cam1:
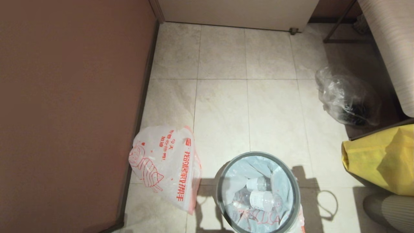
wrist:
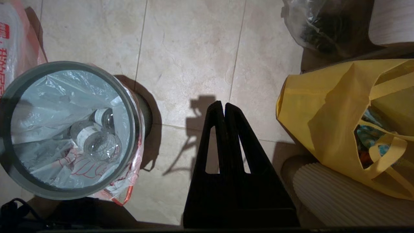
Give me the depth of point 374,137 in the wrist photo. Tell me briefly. It's 46.8 centimeters away.
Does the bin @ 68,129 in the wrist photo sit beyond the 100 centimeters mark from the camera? No
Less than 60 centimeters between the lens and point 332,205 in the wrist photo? Yes
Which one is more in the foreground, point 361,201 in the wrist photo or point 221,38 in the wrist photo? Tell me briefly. Going with point 361,201 in the wrist photo.
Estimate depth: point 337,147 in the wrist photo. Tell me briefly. Its depth is about 45.0 centimeters.
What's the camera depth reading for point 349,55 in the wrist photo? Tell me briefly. About 65.3 centimeters.
